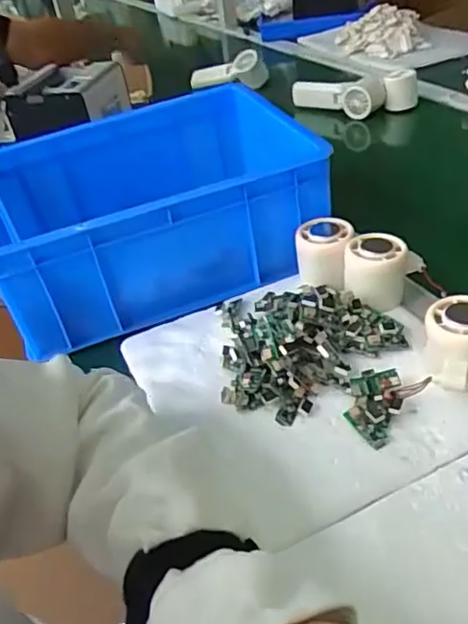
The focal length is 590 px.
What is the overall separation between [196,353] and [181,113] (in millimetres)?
321

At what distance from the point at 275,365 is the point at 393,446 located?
10.9 cm

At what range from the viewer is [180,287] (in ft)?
1.926

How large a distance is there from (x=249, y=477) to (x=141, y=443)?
0.103 m

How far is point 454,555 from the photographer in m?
0.349

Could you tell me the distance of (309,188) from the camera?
0.578 m

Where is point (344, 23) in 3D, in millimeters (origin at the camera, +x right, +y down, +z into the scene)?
(262, -679, 1419)

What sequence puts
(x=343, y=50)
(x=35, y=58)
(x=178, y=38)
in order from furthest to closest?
(x=178, y=38) → (x=343, y=50) → (x=35, y=58)

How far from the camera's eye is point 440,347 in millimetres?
441

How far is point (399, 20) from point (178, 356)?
113.9 cm

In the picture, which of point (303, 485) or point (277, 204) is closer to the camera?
point (303, 485)

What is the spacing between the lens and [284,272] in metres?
0.618

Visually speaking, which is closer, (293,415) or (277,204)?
(293,415)

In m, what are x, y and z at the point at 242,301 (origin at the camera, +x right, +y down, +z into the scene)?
(0.008, -0.010, 0.578)

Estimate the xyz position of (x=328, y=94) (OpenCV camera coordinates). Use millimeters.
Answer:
(163, -373, 1029)

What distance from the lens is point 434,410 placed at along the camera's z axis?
0.442 metres

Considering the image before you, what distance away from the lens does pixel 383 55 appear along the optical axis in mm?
1255

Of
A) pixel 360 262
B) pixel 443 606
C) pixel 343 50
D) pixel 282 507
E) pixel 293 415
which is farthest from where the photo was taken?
pixel 343 50

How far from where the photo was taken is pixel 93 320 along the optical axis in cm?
56.4

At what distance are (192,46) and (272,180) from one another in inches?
67.56

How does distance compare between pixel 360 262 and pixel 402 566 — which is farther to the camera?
pixel 360 262

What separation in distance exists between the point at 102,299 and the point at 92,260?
42 mm

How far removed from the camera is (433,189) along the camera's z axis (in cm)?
104.5
